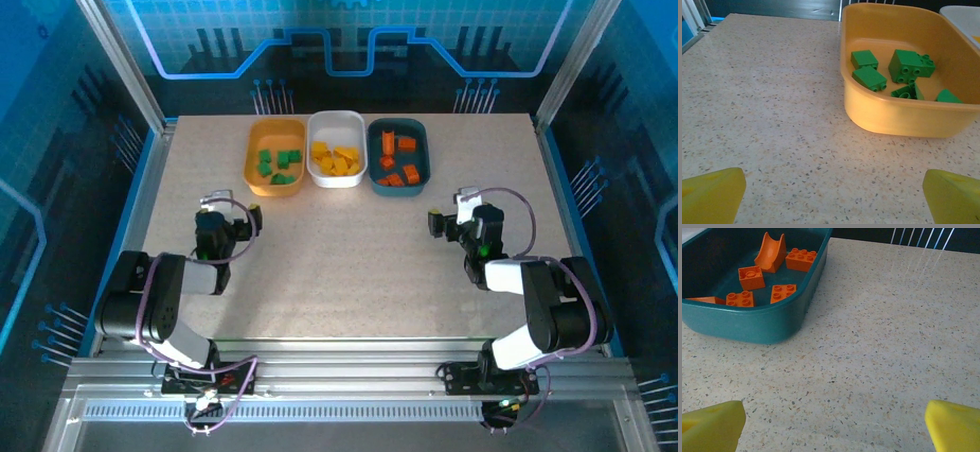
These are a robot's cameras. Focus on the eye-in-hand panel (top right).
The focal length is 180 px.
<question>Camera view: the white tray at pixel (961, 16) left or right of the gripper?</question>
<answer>Right.</answer>
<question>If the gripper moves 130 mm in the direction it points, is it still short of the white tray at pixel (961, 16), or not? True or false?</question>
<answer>True.</answer>
